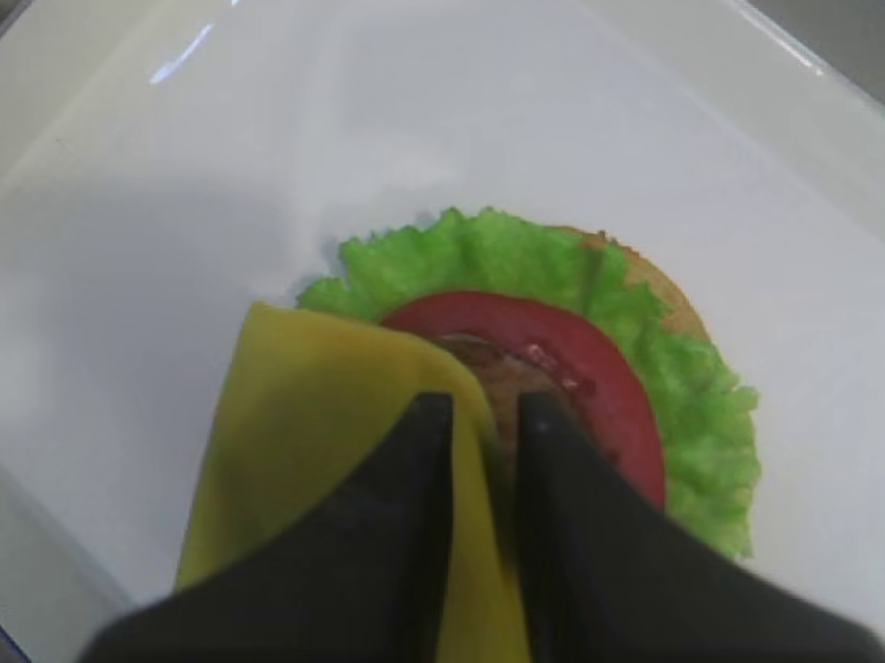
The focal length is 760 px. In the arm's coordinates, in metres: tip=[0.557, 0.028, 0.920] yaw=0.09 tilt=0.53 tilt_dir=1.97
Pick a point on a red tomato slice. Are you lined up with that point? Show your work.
Red tomato slice: pixel (599, 370)
Going straight down, the gripper lands at: (535, 425)
Gap right in the picture ≈ 0.017 m
Gap up in the picture ≈ 0.014 m
Picture right, in the arm's axes = (cos(yaw), sin(yaw)) = (cos(0.09), sin(0.09)) = (0.996, 0.090)
Picture up, in the arm's axes = (-sin(yaw), cos(yaw)) = (-0.090, 0.996)
Move = gap right · picture right + gap up · picture up = 0.017 · (0.996, 0.090) + 0.014 · (-0.090, 0.996) = (0.016, 0.015) m
New position = tip + move = (0.557, 0.028) + (0.016, 0.015) = (0.573, 0.043) m
Distance to move = √(0.016² + 0.015²) = 0.022 m
Lined up (within 0.02 m)? 0.022 ≥ 0.02, so no
